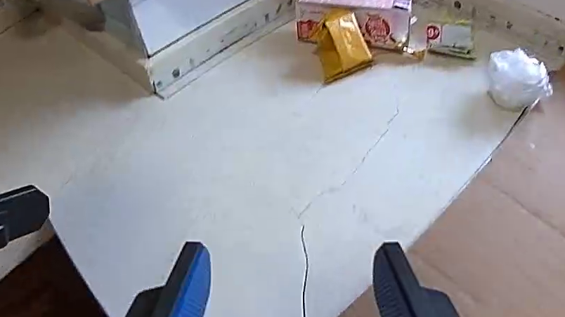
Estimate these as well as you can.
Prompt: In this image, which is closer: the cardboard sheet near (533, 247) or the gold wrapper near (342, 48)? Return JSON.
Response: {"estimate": "cardboard sheet"}

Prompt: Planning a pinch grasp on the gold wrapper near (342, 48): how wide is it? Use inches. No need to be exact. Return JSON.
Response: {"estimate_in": 2}

